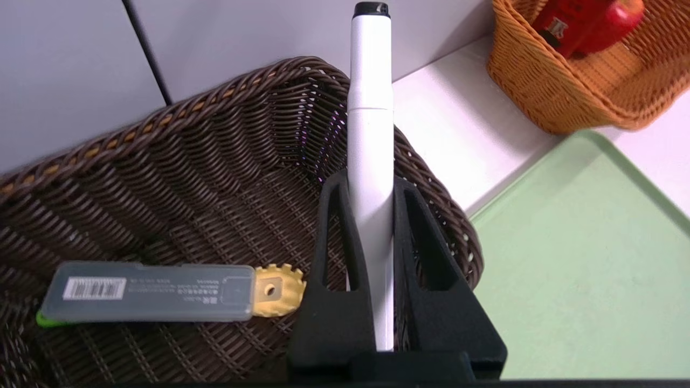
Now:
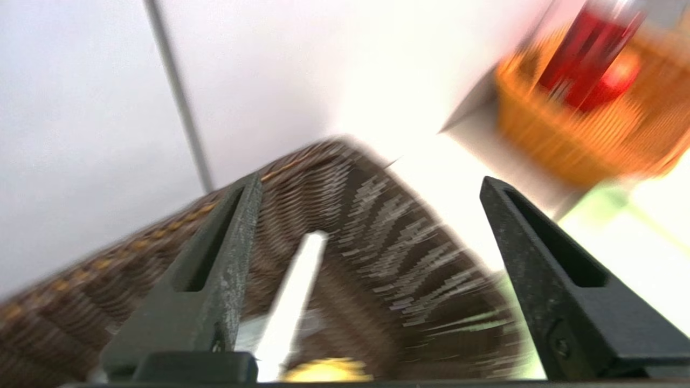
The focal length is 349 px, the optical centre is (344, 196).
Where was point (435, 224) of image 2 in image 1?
[406, 154]
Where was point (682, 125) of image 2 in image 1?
[677, 73]
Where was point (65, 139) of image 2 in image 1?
out of view
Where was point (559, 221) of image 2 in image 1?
[536, 164]
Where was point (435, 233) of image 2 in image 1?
[405, 163]
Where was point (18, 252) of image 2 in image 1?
out of view
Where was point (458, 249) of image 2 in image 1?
[426, 181]
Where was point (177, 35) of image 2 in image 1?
out of view
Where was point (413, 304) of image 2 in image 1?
hidden
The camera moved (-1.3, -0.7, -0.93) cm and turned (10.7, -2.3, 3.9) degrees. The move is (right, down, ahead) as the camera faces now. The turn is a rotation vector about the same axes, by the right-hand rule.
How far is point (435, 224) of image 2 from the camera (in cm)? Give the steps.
Same point in image 1: (406, 154)
Lens distortion: small
Corrected for the turn = (406, 154) rotated by (-10.7, 2.3, -3.9) degrees = (419, 215)
Shift in x = 419 − 435 = -16 px
Pixels from centre = 419 − 344 = 75 px
Depth = (focal length × move right − pixels from centre × move ahead) / shift = (349 × (-1.3) − 75 × (-0.93)) / (-16) = (-453.7 − (-69.75)) / (-16) = -383.95 / (-16) = 24.0 cm
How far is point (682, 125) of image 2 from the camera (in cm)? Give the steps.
Same point in image 1: (677, 73)
Lens distortion: small
Corrected for the turn = (677, 73) rotated by (-10.7, 2.3, -3.9) degrees = (679, 117)
Shift in y = 117 − 125 = -8 px, too small to triangulate
Estimated depth ≈ 40.5 cm
